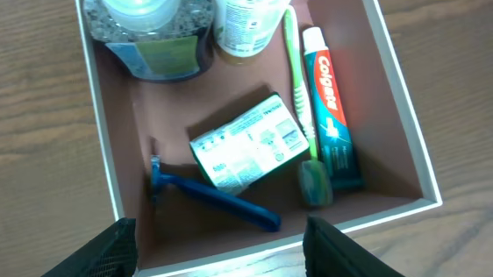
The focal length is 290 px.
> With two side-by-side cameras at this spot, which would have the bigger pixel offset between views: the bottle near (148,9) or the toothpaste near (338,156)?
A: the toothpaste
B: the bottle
B
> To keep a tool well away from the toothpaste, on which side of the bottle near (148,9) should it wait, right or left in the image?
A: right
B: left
B
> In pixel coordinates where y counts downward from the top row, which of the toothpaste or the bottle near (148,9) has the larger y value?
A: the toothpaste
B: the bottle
A
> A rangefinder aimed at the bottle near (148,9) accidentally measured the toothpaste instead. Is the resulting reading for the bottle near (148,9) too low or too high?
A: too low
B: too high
B
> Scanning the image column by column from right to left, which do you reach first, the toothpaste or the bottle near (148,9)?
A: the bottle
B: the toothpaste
B
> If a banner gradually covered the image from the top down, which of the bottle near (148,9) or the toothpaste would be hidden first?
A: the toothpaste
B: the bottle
B
